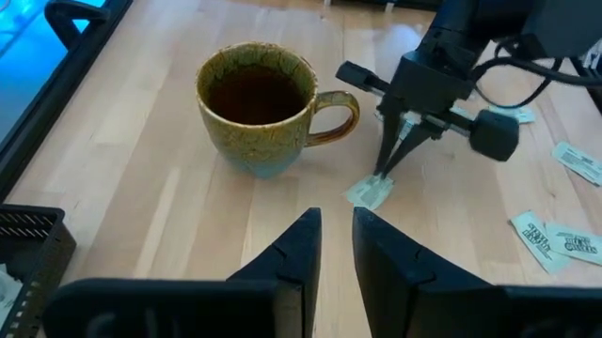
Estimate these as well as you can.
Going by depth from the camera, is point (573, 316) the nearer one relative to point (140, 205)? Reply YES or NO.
YES
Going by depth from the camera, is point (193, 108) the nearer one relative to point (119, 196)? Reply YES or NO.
NO
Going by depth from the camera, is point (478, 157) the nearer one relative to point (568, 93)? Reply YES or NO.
YES
